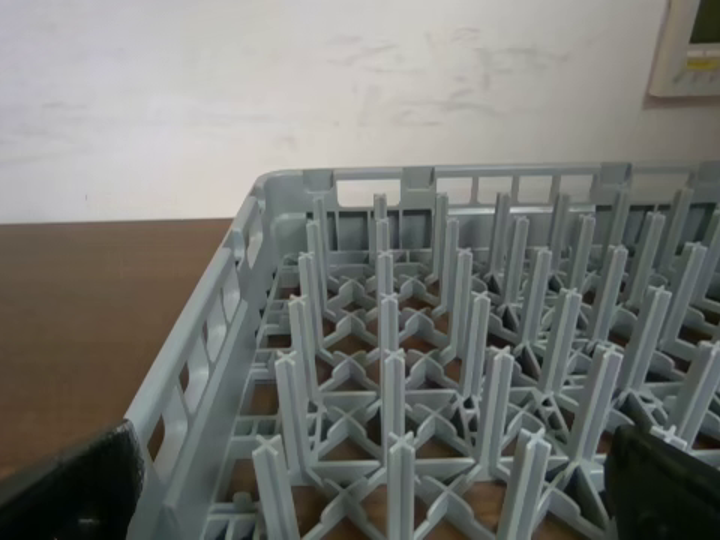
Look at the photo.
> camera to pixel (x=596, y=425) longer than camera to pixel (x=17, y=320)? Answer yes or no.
No
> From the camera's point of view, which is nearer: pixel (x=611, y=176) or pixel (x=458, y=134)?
pixel (x=611, y=176)
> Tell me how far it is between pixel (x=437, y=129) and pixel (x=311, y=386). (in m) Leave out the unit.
0.378
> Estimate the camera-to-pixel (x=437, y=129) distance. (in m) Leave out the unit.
0.585
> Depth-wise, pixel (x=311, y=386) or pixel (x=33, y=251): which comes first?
pixel (x=311, y=386)
